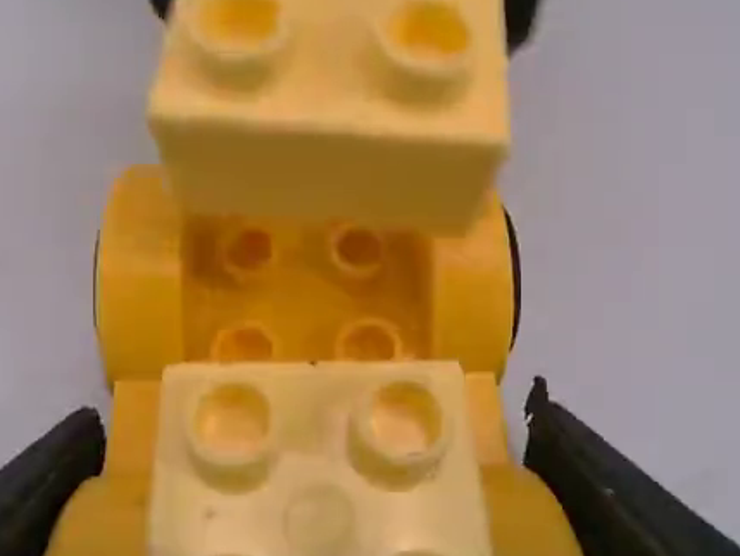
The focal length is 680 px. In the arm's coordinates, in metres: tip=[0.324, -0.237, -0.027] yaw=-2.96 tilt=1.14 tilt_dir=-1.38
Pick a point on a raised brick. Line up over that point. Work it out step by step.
Raised brick: pixel (332, 161)
Where the gripper would land: (318, 442)
Offset right in the picture ≈ 0.003 m
Offset up in the picture ≈ 0.011 m
Picture right, in the arm's axes = (cos(yaw), sin(yaw)) = (cos(-2.96), sin(-2.96)) = (-0.984, -0.181)
Picture up, in the arm's axes = (-sin(yaw), cos(yaw)) = (0.181, -0.984)
Move = offset right × picture right + offset up × picture up = 0.003 × (-0.984, -0.181) + 0.011 × (0.181, -0.984) = (-0.001, -0.011) m
New position = tip + move = (0.324, -0.237) + (-0.001, -0.011) = (0.323, -0.248) m
Length of the move = √((-0.001)² + (-0.011)²) = 0.011 m
Lined up before moving (within 0.02 m)? 0.011 < 0.02, so yes
